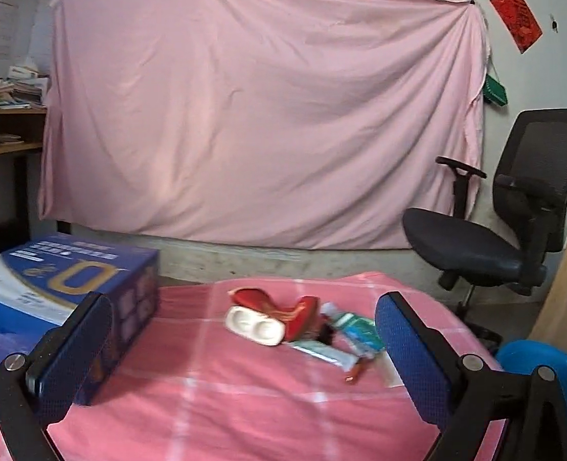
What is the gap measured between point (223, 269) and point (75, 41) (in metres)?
1.197

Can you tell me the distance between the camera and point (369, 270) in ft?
4.549

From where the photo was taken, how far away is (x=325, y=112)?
1.136 metres

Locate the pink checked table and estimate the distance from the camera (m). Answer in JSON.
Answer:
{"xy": [188, 423], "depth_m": 0.186}

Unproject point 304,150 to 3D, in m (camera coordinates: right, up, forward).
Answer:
(0.084, 0.302, 1.172)

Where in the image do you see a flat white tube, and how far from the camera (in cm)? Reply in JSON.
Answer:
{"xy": [323, 352], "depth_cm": 29.2}

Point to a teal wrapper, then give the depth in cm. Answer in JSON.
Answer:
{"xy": [359, 328], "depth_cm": 33.0}

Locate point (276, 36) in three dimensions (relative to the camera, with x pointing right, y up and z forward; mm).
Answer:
(-6, 736, 1034)

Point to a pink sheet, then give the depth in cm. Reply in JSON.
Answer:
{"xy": [265, 106], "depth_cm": 111.5}

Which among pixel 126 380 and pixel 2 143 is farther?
pixel 2 143

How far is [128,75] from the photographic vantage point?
1.013m

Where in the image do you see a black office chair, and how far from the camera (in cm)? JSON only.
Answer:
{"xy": [505, 218], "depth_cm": 98.2}

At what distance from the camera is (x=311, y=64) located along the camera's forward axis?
1.069 m

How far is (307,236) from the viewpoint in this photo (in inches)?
50.03

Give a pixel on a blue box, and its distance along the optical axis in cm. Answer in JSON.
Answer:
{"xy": [55, 290], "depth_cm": 18.6}

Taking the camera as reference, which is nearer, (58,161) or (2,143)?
(2,143)

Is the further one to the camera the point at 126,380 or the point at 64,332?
the point at 126,380

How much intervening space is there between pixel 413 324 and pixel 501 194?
1.216 m

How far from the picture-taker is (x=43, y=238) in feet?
0.927

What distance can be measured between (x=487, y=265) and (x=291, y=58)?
0.963m

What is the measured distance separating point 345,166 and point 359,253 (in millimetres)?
394

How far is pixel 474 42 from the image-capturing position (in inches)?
39.99

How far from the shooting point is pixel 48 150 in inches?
36.20
